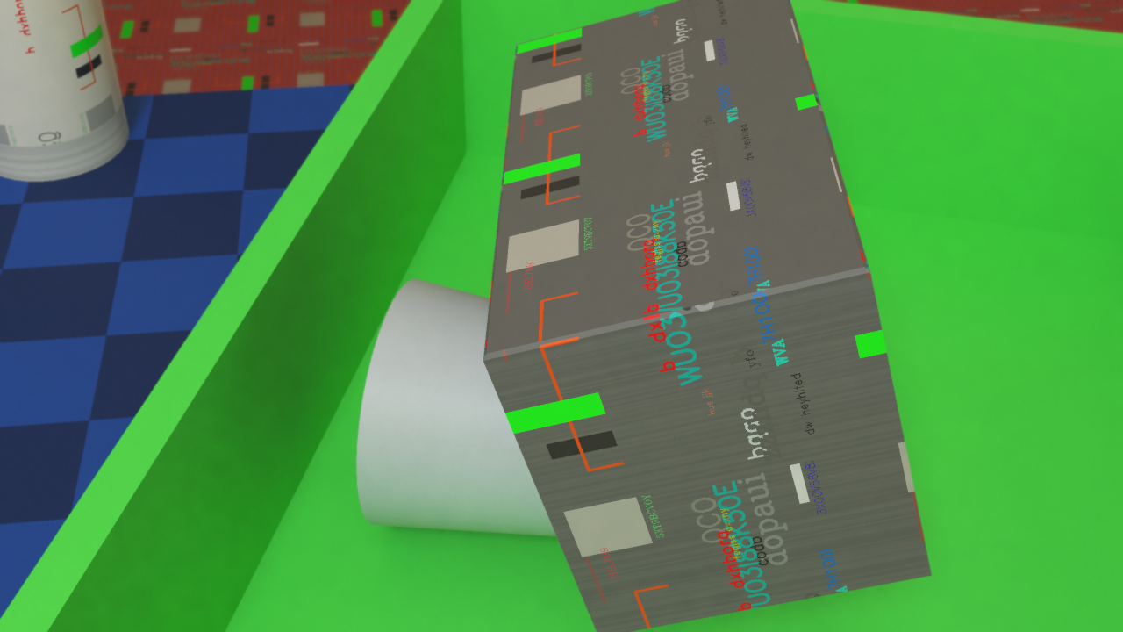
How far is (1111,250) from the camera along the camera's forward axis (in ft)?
1.539

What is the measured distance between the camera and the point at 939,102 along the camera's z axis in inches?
17.95

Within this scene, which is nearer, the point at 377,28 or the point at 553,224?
the point at 553,224

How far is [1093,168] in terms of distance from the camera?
45.9 centimetres

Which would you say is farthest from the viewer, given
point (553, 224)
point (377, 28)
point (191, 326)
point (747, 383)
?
point (377, 28)

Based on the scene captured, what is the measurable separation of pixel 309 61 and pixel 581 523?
2208mm

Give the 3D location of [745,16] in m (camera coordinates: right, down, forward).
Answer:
(0.042, -0.069, 0.316)

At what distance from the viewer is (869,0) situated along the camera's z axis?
101.67 inches

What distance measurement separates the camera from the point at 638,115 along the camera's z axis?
29.3 centimetres

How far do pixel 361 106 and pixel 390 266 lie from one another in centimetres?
5.9

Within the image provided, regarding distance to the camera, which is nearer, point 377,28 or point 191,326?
point 191,326

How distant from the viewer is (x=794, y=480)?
0.834 ft

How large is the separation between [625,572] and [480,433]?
68 mm

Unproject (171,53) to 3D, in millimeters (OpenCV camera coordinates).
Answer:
(-679, -456, 2385)

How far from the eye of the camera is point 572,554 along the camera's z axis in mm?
266

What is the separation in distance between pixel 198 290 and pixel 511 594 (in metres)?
0.165

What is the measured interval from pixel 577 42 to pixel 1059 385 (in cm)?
19.1

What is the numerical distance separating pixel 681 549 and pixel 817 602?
0.099m

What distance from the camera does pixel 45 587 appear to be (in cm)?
26.0

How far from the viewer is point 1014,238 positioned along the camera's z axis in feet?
1.555

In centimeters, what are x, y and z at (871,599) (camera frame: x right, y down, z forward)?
(8.0, 7.3, 35.2)

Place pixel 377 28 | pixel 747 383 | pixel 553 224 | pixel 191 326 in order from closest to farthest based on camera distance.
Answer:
pixel 747 383, pixel 553 224, pixel 191 326, pixel 377 28

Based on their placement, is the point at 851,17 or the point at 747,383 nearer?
the point at 747,383
